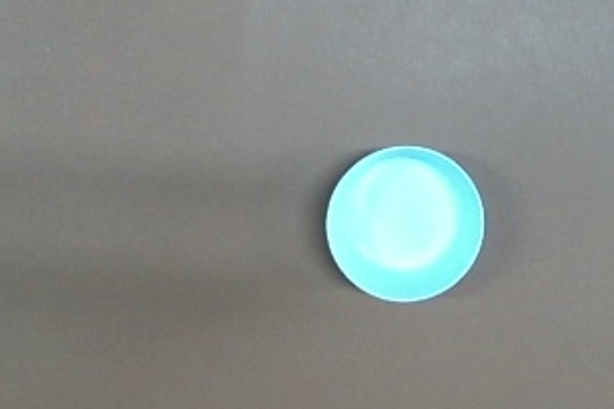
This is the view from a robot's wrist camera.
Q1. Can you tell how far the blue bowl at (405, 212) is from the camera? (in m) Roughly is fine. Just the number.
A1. 0.62

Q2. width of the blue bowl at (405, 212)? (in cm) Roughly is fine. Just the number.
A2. 12

